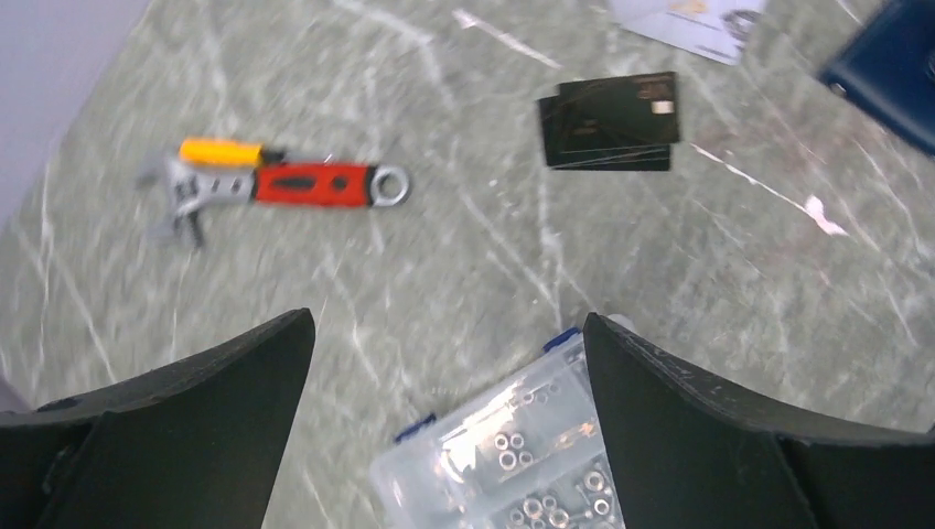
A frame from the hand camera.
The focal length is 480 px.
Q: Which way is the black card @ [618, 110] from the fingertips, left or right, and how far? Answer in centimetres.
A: 11.5 centimetres to the right
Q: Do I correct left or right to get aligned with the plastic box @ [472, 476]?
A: Right
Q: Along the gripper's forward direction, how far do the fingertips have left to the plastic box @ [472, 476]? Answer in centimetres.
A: 1.7 centimetres
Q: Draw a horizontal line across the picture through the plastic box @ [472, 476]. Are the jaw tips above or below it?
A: Above
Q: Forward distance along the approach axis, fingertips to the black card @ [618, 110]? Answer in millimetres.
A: 228 millimetres
